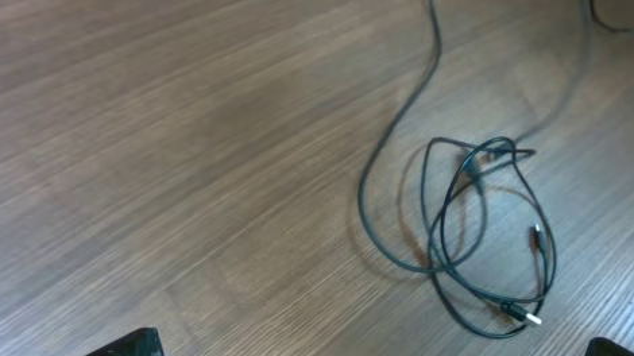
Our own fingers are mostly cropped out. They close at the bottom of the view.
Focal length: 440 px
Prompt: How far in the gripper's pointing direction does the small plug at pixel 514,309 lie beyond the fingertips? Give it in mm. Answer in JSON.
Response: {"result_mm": 238}

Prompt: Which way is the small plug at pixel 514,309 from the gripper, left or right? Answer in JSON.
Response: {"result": "right"}

